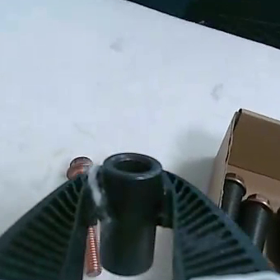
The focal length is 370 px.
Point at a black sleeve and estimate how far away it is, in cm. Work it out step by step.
Location: (129, 213)
Opposite edges: (97, 212), (161, 217)
Apparent size = √((161 − 97)² + (217 − 212)²) = 64 px
Actual size ≈ 2.1 cm
Depth = focal length × actual size / apparent size = 370 × 2.1 / 64 = 12.1 cm
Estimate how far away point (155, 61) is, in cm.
34.6
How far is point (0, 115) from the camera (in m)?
0.257
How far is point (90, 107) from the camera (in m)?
0.281
